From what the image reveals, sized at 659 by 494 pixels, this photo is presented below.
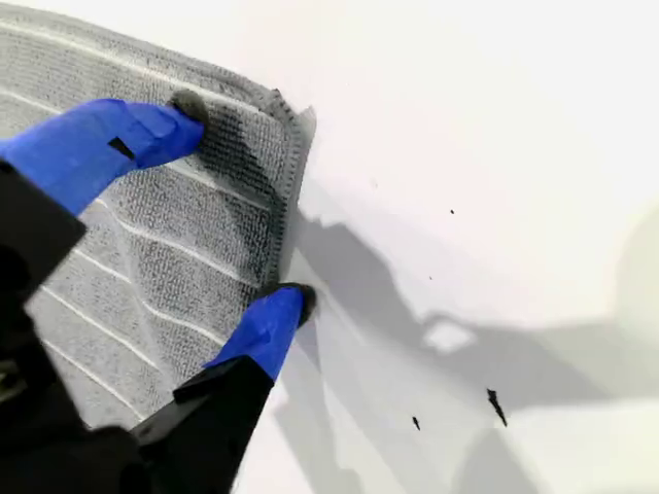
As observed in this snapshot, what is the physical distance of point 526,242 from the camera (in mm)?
99

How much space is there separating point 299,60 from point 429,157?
0.04 m

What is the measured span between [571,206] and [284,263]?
0.07 meters

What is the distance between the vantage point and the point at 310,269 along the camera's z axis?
0.13 meters

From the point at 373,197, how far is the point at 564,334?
5.2 centimetres

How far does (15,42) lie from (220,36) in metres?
0.09

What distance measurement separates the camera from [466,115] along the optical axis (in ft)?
0.32

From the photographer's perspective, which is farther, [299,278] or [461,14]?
[299,278]

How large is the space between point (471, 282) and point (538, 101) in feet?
0.13

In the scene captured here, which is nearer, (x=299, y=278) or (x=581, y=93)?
(x=581, y=93)

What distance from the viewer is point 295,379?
5.57 inches

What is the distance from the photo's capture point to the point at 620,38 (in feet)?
0.27

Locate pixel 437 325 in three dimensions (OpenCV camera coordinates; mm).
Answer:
(25, 19, 114)

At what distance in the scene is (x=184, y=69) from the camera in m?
0.13

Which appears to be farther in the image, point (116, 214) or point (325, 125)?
point (116, 214)

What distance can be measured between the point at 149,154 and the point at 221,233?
3.9 centimetres

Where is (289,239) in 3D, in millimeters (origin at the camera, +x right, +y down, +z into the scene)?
(-12, -2, 128)

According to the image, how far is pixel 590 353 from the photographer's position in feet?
0.33

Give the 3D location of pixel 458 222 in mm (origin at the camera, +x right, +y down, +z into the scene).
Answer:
(28, -5, 105)

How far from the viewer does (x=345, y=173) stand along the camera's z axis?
0.376ft

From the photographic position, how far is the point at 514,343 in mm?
107
